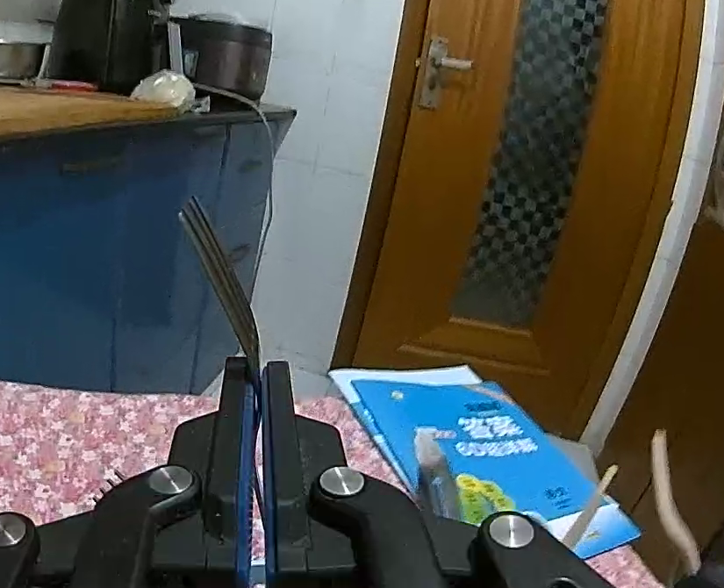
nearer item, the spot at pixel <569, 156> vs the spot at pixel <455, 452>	the spot at pixel <455, 452>
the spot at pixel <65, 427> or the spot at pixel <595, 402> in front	the spot at pixel <65, 427>
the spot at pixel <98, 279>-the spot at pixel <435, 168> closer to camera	the spot at pixel <98, 279>
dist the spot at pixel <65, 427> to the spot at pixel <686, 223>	1.54 meters
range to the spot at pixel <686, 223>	1.33 meters
